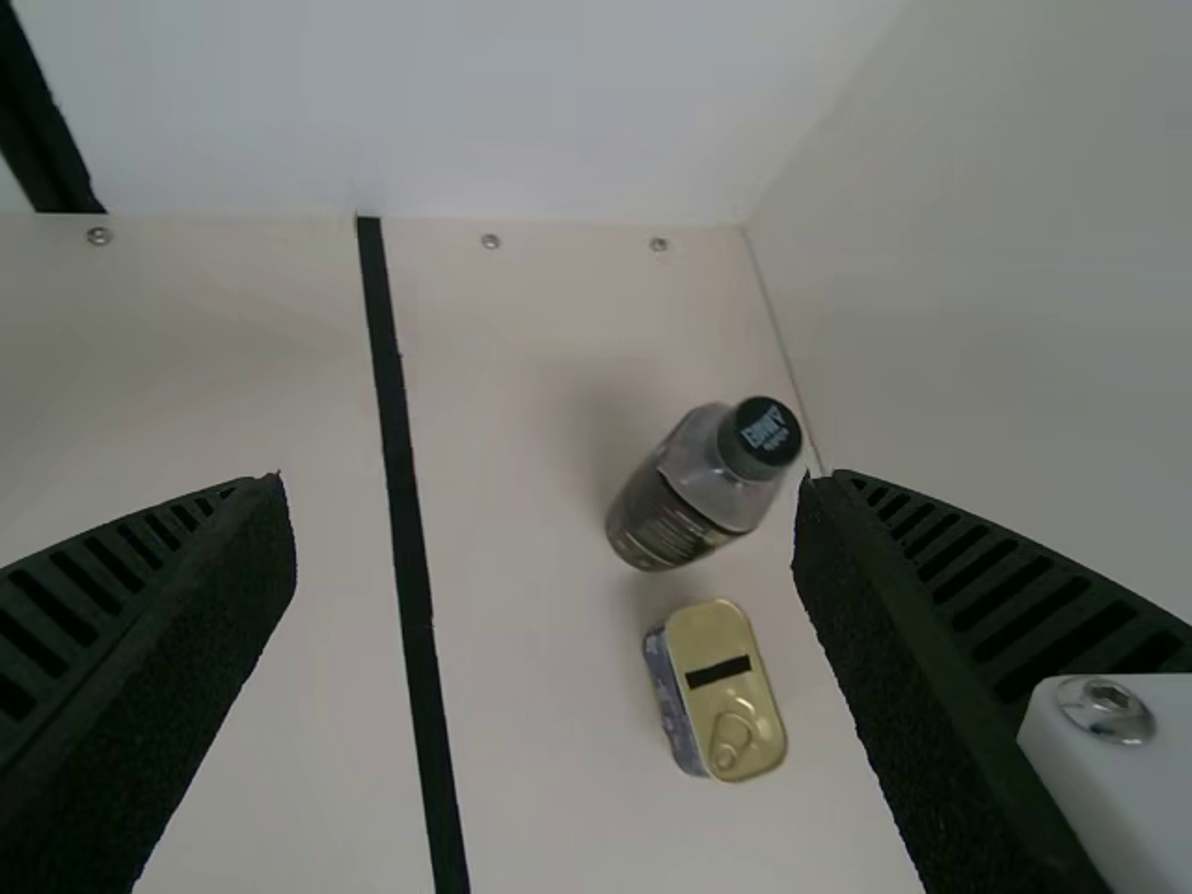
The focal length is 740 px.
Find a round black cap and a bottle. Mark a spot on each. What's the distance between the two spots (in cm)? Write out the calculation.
Round black cap: at (758, 438), depth ~ 35.3 cm
Bottle: at (701, 492), depth ~ 37.8 cm
Gap in the image plane ~ 3.7 cm
Depth gap = 37.8 - 35.3 = 2.5 cm
Straight-line distance = sqrt(gap in the image plane**2 + depth gap**2) = sqrt(3.7**2 + 2.5**2) = 4.5 cm
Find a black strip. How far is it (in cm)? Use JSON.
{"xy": [449, 861], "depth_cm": 38.8}
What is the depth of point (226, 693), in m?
0.093
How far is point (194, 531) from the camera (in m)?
0.095
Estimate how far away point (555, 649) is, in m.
0.449
